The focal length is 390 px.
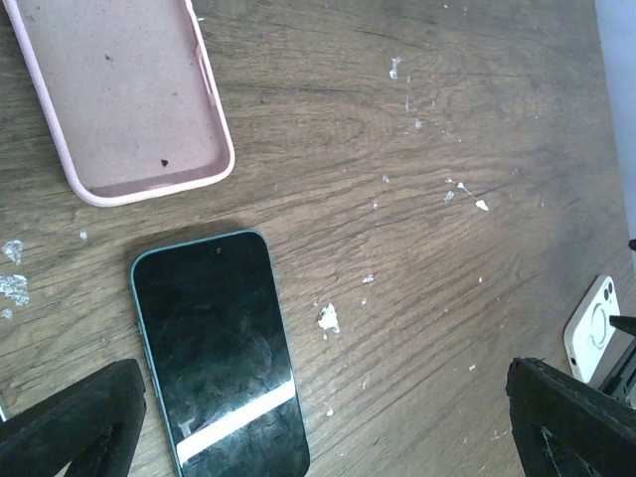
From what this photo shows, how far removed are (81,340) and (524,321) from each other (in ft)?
1.29

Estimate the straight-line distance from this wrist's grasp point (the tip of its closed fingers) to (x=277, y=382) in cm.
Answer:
12.9

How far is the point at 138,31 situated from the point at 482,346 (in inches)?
13.72

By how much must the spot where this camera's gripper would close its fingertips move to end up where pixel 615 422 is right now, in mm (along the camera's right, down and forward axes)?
(49, -4, -30)

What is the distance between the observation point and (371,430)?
0.874 feet

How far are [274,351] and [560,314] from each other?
15.42 inches

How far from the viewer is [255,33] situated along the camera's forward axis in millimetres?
229

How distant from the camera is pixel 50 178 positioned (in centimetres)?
16.4

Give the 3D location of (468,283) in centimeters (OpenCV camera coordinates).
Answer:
(13.0, 3.7, 34.5)

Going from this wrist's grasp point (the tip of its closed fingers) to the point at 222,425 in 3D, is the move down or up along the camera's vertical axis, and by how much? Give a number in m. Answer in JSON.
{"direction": "down", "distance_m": 0.058}

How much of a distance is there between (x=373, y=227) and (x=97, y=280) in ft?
0.57

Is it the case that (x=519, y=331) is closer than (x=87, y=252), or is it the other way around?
(x=87, y=252)

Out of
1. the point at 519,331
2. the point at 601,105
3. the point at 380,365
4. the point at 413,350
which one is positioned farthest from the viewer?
the point at 601,105

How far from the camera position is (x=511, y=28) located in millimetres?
419

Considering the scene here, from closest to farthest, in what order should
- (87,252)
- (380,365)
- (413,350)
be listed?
(87,252) < (380,365) < (413,350)

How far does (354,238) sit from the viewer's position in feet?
0.87

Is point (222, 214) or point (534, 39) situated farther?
point (534, 39)

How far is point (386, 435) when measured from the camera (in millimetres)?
275

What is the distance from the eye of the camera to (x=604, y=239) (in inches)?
21.74

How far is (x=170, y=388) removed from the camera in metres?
0.18

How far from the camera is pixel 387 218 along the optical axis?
0.939 feet

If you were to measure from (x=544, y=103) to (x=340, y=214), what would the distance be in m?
0.35

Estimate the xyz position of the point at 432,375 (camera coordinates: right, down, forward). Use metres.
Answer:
(0.088, 0.106, 0.309)

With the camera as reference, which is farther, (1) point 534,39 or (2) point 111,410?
(1) point 534,39

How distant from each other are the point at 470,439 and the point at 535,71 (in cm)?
40.6

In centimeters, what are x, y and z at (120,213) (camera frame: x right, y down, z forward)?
(-9.4, -1.3, 18.0)

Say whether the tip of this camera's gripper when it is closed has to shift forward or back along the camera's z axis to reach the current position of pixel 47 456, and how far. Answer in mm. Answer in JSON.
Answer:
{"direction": "back", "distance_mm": 32}
